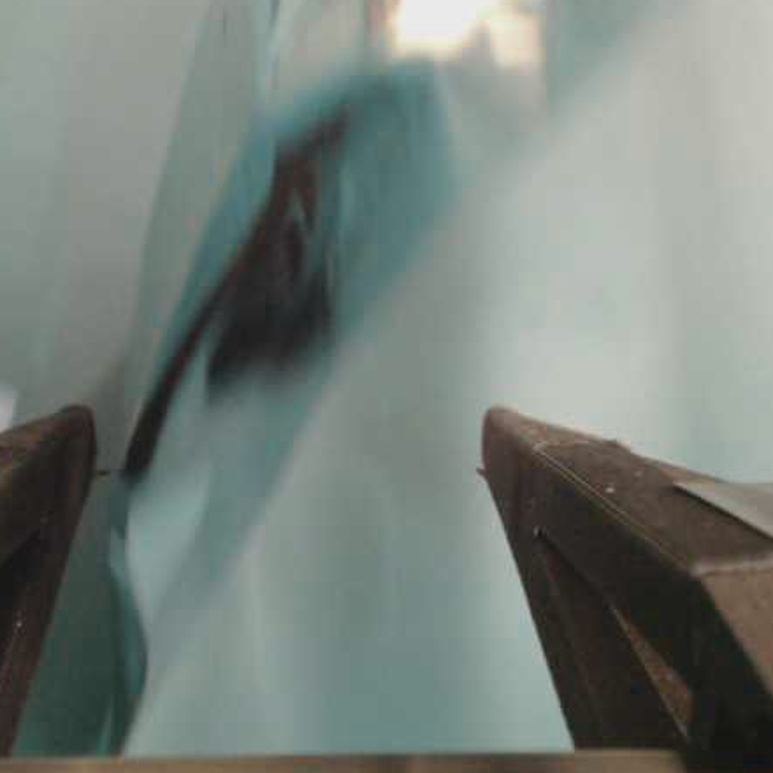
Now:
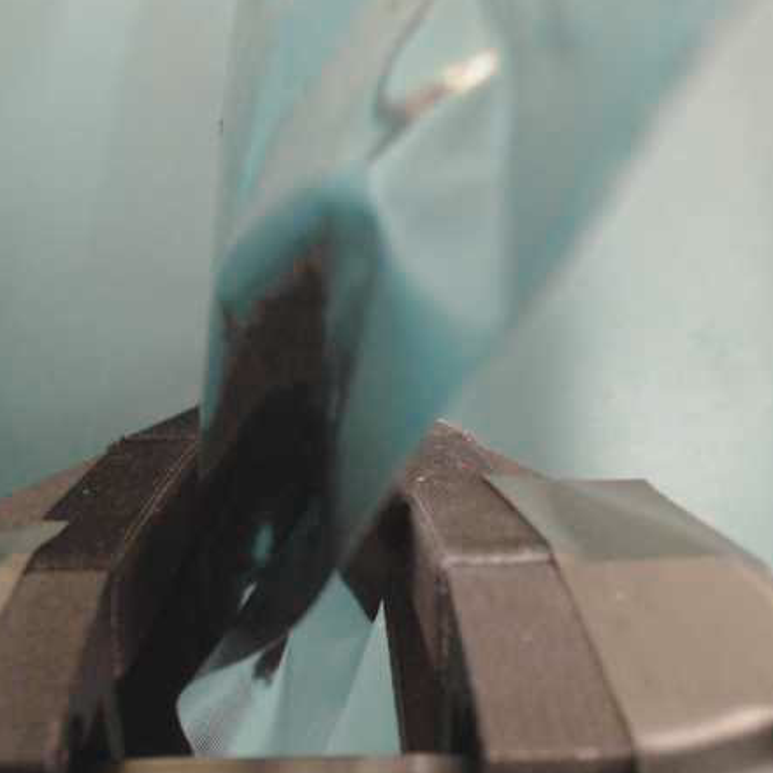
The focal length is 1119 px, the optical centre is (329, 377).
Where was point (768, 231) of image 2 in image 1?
[673, 300]
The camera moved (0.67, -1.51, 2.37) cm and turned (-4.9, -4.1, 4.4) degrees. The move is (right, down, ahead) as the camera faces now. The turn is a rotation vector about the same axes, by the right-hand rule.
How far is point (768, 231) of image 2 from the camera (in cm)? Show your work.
Match in image 1: (673, 300)
Lens distortion: small
With the camera's turn undone = (673, 300) rotated by (4.9, 4.1, -4.4) degrees = (756, 170)
Disparity in y = 170 - 231 = -61 px
Pixels from centre = 170 - 377 = -207 px
Depth = (focal length * move down - pixels from centre * move ahead) / disparity = (1119 * (-1.51) - (-207) * 2.37) / (-61) = (-1689.69 - (-490.59)) / (-61) = -1199.1 / (-61) = 19.7 cm
